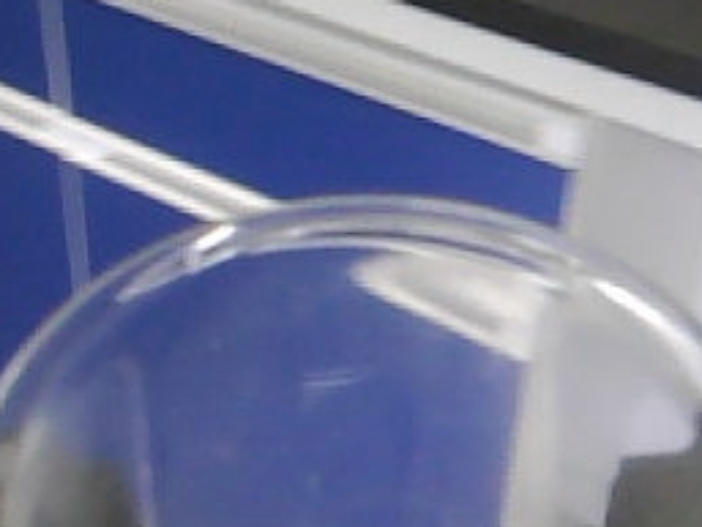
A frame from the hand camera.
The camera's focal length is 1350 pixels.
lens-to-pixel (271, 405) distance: 4.6 inches
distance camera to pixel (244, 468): 4.7 inches
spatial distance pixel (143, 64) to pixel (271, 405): 31.8 inches
